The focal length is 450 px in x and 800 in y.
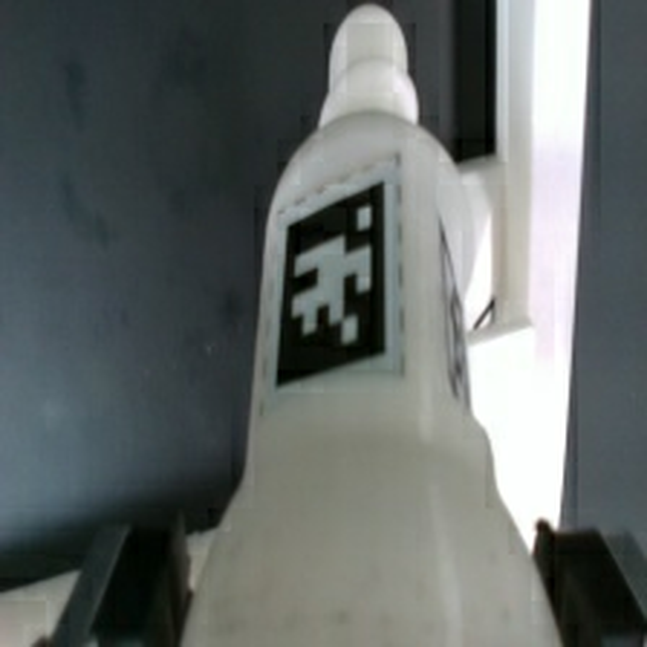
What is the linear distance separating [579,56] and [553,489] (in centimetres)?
10.7

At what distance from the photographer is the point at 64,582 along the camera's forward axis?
22.4 cm

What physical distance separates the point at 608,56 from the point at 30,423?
0.267 metres

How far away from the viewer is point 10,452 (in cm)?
20.6

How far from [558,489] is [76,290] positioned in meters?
0.217

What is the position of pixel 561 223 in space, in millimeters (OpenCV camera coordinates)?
(89, -20, 175)

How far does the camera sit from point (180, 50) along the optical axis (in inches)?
6.90

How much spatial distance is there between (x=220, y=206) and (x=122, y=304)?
0.049 meters

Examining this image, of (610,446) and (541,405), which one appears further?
(610,446)

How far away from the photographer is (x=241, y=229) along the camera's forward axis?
19.3 cm

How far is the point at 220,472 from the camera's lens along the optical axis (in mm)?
220

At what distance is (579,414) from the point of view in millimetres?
236

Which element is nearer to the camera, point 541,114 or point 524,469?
point 541,114

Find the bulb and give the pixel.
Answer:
(348, 319)

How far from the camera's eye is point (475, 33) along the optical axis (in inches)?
7.29

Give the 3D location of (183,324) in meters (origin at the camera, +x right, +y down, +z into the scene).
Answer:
(-0.064, 0.002, 0.201)

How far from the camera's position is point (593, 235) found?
21.3 centimetres

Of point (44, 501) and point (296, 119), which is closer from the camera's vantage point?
point (296, 119)
